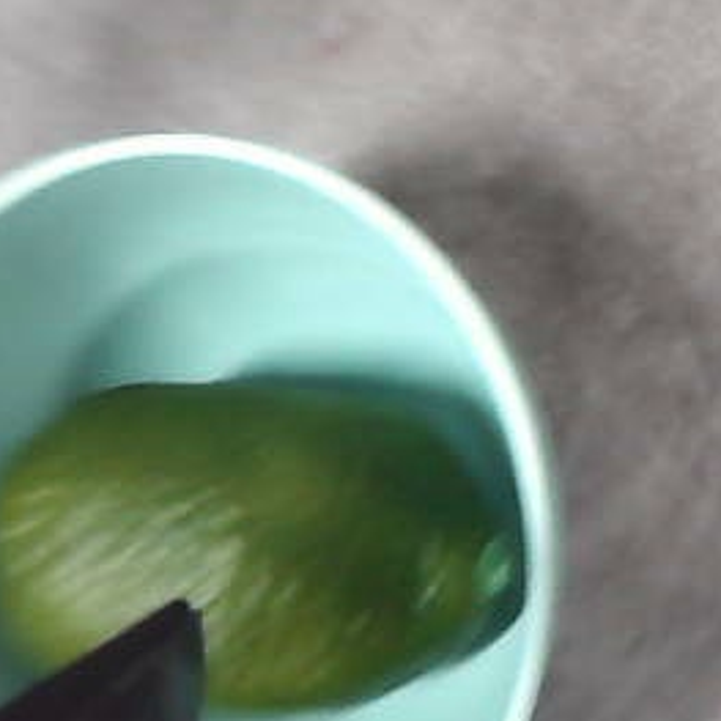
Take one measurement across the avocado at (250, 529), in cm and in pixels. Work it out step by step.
Real span ≈ 5.1 cm
Edge pixels: (250, 382), (250, 714)
Span in the image = 714 - 382 = 332 px
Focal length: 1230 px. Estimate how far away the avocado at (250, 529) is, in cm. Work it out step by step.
Depth = focal length · real span / span in the image = 1230 · 5.1 / 332 = 18.9 cm
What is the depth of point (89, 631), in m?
0.182
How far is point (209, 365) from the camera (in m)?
0.227
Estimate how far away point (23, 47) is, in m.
0.254
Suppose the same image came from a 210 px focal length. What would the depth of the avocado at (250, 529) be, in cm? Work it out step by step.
Depth = focal length · real span / span in the image = 210 · 5.1 / 332 = 3.2 cm
